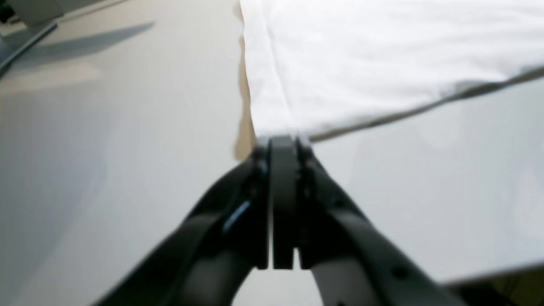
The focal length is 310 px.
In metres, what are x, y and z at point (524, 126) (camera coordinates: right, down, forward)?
(0.145, -0.015, 0.176)

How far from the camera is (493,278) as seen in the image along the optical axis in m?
0.13

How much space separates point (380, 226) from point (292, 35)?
0.805 feet

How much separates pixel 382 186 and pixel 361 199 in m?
0.01

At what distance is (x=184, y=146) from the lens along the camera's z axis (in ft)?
0.85

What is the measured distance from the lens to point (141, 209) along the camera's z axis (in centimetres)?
22.5

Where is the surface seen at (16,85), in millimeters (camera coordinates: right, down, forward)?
(-437, -114, 548)

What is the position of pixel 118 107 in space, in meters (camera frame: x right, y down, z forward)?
(-0.170, -0.050, 0.354)

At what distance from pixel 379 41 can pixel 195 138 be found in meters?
0.18

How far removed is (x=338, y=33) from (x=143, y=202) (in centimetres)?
23.7

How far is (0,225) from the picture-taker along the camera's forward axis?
27.1 cm

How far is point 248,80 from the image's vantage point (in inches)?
11.78

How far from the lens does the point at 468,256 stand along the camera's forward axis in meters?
0.14

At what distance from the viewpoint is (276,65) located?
0.30 metres

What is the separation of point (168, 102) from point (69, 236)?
153 mm

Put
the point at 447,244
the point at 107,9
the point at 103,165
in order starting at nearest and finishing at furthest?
the point at 447,244, the point at 103,165, the point at 107,9

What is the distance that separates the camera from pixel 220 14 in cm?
47.3

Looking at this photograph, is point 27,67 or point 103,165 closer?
point 103,165

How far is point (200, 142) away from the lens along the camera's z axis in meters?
0.26

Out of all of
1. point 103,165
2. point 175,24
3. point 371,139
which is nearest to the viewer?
point 371,139

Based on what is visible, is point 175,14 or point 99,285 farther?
point 175,14

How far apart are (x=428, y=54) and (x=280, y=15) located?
20.7 centimetres

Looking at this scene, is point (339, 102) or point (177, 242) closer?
point (177, 242)
